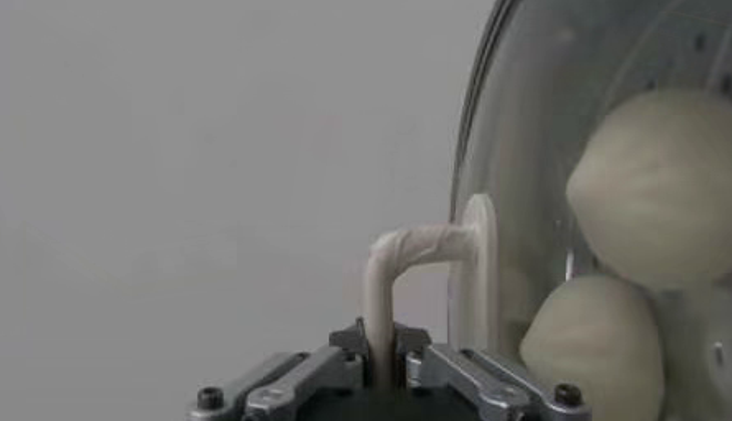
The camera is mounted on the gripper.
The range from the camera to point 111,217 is 51.2 centimeters.
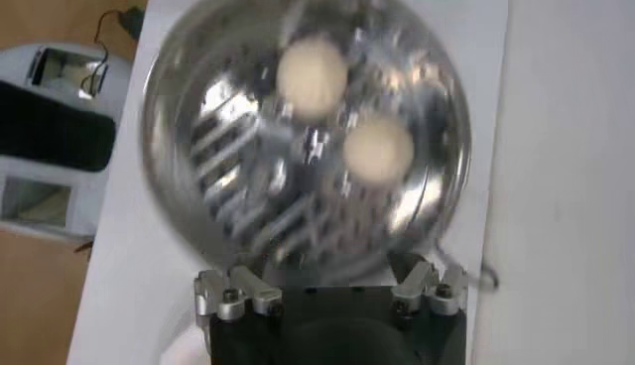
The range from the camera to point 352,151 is 33.9 centimeters.
